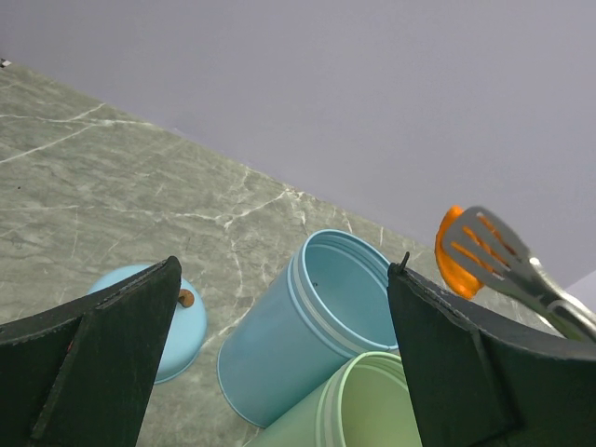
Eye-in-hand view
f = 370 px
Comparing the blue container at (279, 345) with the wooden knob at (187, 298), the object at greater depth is the wooden knob.
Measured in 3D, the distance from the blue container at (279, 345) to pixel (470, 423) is 20.1 cm.
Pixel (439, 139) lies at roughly 59.0 cm from the camera.
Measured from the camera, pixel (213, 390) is 32.1 cm away.
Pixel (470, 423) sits 7.8 cm from the camera.
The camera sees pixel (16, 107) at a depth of 42.5 cm.
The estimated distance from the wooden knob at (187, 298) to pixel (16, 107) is 32.2 cm.
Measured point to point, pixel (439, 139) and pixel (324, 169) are 19.2 cm apart.
